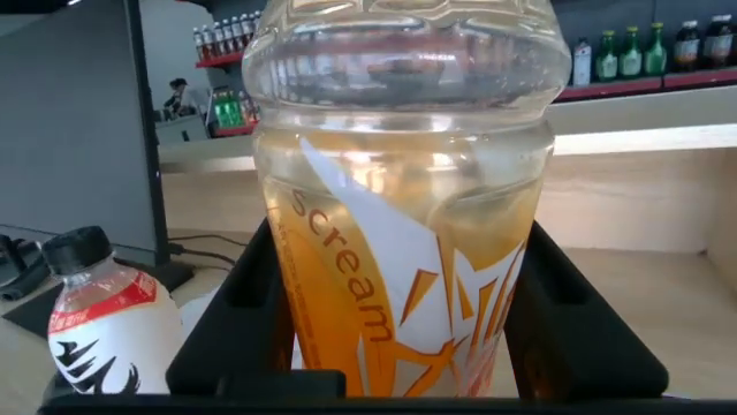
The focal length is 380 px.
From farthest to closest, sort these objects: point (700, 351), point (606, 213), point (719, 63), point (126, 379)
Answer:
point (719, 63) > point (606, 213) > point (700, 351) > point (126, 379)

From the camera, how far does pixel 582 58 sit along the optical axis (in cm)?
148.7

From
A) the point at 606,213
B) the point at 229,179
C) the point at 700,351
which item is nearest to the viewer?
the point at 700,351

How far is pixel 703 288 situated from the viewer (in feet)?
1.069

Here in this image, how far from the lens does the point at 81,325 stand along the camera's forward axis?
18.9 centimetres

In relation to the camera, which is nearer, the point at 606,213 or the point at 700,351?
the point at 700,351

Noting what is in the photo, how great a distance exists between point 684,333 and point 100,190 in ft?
1.812

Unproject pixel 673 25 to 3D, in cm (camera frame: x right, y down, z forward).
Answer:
(115.6, -70.1, 143.3)

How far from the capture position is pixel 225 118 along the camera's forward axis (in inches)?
77.90

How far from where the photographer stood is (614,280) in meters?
0.356

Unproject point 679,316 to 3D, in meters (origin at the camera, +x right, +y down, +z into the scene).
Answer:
(0.251, 0.087, 0.305)

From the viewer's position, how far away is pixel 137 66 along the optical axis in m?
0.355

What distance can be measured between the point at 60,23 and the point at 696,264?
65.9cm

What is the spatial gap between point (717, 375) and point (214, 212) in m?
0.629

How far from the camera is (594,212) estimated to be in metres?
0.383

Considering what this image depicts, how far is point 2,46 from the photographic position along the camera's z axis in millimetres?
421

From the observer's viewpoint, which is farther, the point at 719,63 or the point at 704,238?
the point at 719,63

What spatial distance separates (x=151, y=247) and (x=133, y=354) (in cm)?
20.2

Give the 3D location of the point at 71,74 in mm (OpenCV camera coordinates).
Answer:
(-304, -138, 380)

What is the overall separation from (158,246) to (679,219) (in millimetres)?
504

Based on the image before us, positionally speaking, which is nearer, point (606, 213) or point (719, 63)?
point (606, 213)

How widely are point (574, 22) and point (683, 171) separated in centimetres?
154.4

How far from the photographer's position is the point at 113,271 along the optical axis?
20.7 centimetres
